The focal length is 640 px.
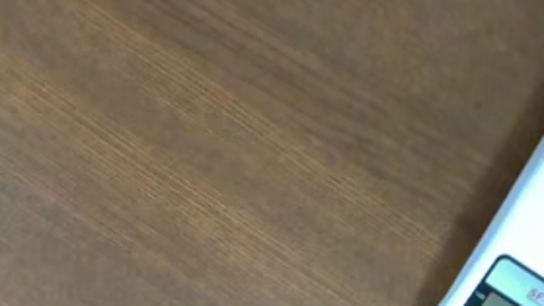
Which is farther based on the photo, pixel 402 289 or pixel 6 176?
pixel 402 289

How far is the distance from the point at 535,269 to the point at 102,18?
0.248 m

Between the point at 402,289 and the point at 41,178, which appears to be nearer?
the point at 41,178

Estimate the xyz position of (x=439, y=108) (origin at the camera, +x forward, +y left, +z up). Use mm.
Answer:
(342, -86, 23)

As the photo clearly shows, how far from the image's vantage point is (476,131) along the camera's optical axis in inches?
13.59

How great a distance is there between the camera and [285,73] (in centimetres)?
32.9

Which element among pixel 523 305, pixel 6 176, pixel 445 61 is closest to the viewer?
pixel 6 176

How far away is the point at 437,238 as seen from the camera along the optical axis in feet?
1.111

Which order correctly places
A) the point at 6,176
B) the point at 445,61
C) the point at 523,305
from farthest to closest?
the point at 445,61 → the point at 523,305 → the point at 6,176

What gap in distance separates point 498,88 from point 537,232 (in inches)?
3.07

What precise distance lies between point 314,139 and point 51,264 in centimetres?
14.7

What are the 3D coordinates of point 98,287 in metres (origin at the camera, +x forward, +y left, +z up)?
(0.308, 0.087, -0.067)

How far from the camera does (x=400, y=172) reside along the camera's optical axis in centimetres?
33.7

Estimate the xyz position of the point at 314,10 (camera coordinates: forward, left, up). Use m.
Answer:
(0.333, -0.021, 0.074)

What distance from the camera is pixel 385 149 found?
33.6 centimetres

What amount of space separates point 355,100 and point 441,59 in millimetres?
51

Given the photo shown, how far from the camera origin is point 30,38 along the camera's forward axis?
307 millimetres

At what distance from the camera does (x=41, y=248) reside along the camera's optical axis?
30.4 centimetres

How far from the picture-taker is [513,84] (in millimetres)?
350

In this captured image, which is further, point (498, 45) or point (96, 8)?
point (498, 45)

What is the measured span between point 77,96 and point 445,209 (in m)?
0.198

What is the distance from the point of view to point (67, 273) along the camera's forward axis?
0.305 metres

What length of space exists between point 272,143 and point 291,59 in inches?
1.75
